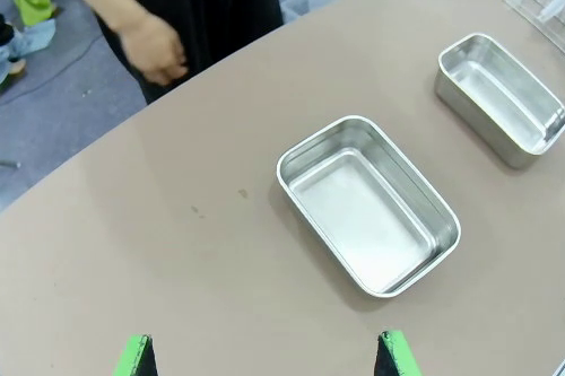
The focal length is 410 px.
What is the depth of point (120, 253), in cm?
45.3
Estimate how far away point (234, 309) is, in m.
0.422
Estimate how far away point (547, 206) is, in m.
0.432
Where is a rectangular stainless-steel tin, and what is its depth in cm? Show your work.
Position in the image: (367, 201)
Edges: (324, 238), (414, 166)
Span in pixels = √((414 - 324)² + (238 - 166)²) = 115 px
Real span ≈ 12.4 cm
Depth = focal length · real span / span in pixels = 410 · 12.4 / 115 = 44.2 cm
